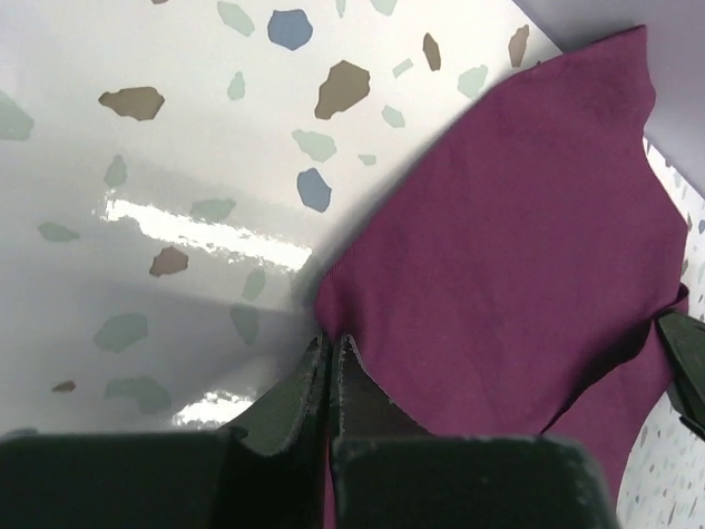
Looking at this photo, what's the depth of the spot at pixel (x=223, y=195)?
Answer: I'd estimate 132 mm.
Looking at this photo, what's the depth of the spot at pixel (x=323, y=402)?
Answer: I'd estimate 92 mm.
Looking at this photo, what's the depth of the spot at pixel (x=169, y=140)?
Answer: I'd estimate 121 mm.
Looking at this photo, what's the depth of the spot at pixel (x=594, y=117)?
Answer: I'd estimate 221 mm.
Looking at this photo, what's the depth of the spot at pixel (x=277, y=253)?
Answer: I'd estimate 146 mm.
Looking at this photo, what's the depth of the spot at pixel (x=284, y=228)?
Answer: I'd estimate 146 mm.
